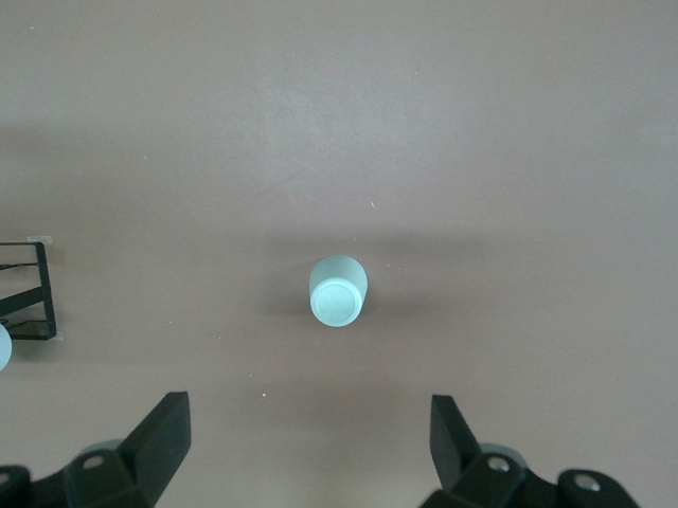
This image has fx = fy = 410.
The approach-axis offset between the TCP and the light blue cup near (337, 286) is 28.1 cm.
